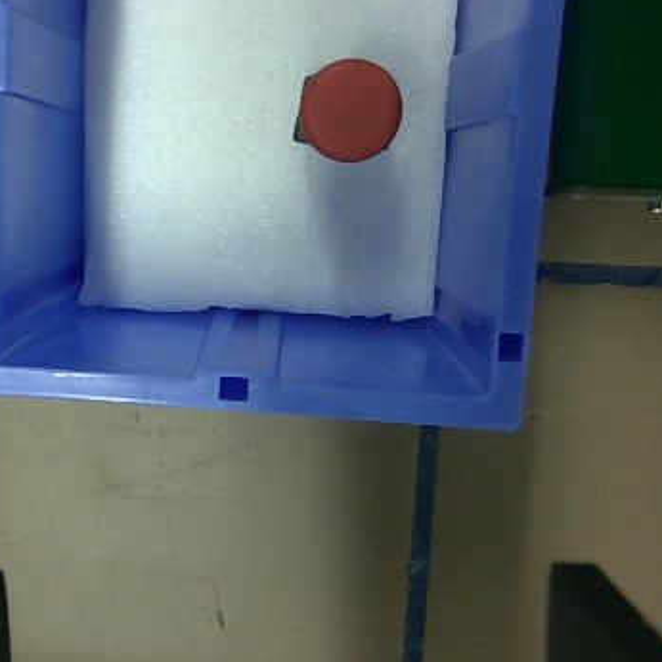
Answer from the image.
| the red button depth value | 33 centimeters. |
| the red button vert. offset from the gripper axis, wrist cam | 10 centimeters up. |
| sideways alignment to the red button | 4 centimeters to the right. |
